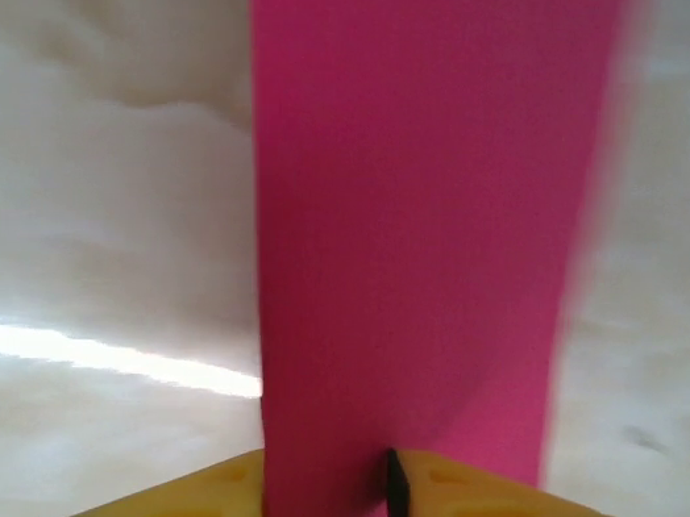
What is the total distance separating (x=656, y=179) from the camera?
128mm

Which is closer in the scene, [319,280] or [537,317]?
[319,280]

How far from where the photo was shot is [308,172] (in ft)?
0.340

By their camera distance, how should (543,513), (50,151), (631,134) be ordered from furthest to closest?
1. (631,134)
2. (50,151)
3. (543,513)

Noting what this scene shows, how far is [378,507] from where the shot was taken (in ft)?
0.347

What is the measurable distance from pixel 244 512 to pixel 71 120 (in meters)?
0.079

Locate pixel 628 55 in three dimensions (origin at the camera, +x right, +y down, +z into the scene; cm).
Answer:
(6.3, -4.5, 11.7)

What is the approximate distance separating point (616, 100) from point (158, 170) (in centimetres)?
10.2

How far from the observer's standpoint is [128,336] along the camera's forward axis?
113 millimetres

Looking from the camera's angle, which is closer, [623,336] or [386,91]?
[386,91]

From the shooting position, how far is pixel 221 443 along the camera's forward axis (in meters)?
0.126

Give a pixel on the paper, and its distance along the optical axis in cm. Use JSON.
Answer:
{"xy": [427, 219], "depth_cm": 11.1}

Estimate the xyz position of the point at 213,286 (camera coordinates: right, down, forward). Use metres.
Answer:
(-0.029, 0.006, 0.114)

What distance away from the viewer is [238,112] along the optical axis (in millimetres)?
105

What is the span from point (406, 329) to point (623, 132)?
6.9cm

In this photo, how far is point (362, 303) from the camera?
0.110 metres

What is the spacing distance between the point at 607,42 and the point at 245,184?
3.31 inches

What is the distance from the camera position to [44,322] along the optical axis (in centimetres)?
10.9
